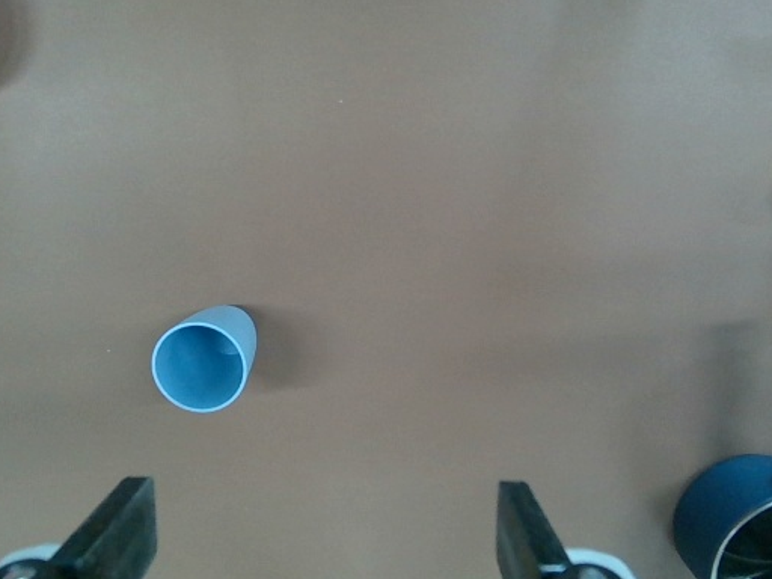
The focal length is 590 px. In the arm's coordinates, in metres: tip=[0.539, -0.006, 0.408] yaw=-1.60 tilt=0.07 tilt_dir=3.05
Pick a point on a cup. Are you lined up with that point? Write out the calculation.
Cup: at (204, 356)
Going straight down, the gripper lands at: (356, 268)
Gap right in the image ≈ -0.145 m
Gap up in the image ≈ -0.078 m
Image right, in the arm's axes = (cos(yaw), sin(yaw)) = (cos(-1.60), sin(-1.60)) = (-0.029, -1.000)
Image up, in the arm's axes = (-sin(yaw), cos(yaw)) = (1.000, -0.029)
Move = gap right × image right + gap up × image up = -0.145 × (-0.029, -1.000) + (-0.078) × (1.000, -0.029) = (-0.074, 0.147) m
New position = tip + move = (0.539, -0.006) + (-0.074, 0.147) = (0.465, 0.141) m
Distance to move = √((-0.074)² + 0.147²) = 0.165 m
Lined up (within 0.02 m)? 0.165 ≥ 0.02, so no
